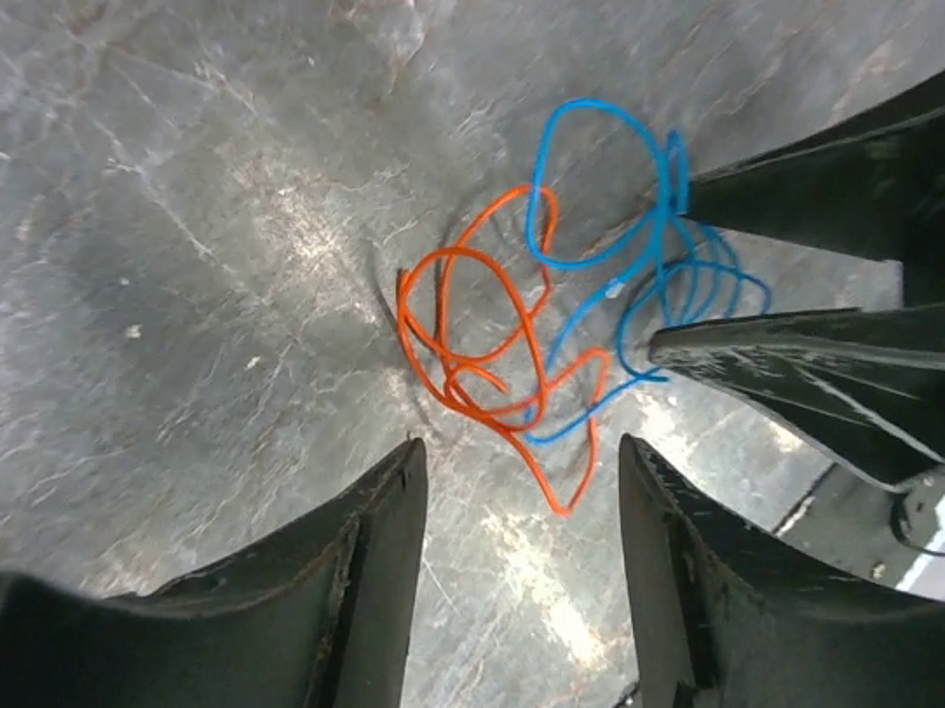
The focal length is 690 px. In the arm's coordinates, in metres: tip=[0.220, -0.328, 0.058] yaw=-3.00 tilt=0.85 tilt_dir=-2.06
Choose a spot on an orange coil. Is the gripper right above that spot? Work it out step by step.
Orange coil: at (452, 394)
Where the gripper would land: (420, 408)
Offset right in the picture ≈ 0.009 m
Offset up in the picture ≈ 0.003 m
Picture right, in the arm's axes = (cos(yaw), sin(yaw)) = (cos(-3.00), sin(-3.00)) = (-0.990, -0.141)
Picture up, in the arm's axes = (-sin(yaw), cos(yaw)) = (0.141, -0.990)
Move = offset right * picture right + offset up * picture up = 0.009 * (-0.990, -0.141) + 0.003 * (0.141, -0.990) = (-0.008, -0.004) m
New position = tip + move = (0.220, -0.328) + (-0.008, -0.004) = (0.212, -0.332) m
Distance to move = sqrt((-0.008)^2 + (-0.004)^2) = 0.009 m
Lined up (within 0.02 m)? 0.009 < 0.02, so yes
